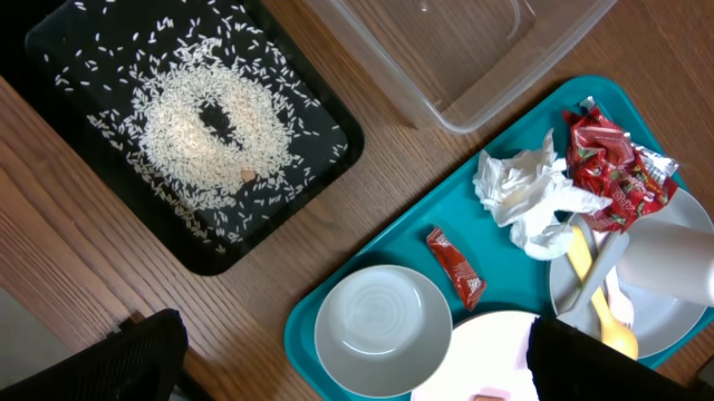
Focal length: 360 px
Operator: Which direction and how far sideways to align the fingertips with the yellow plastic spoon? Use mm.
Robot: right 262 mm
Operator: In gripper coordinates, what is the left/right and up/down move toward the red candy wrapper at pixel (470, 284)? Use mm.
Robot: right 108 mm, down 153 mm
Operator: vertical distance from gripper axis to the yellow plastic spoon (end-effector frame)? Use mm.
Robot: down 208 mm
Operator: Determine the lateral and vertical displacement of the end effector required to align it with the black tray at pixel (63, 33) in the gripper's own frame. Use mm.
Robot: left 250 mm, up 66 mm
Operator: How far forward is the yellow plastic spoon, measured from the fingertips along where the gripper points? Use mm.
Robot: 194 mm
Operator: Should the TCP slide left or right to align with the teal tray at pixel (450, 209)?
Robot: right
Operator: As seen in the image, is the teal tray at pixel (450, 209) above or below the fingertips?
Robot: above
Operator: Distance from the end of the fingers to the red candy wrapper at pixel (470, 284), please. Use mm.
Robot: 279 mm
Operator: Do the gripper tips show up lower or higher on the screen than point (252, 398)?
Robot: higher
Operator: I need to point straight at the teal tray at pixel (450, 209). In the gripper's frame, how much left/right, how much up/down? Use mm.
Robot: right 90 mm, down 92 mm
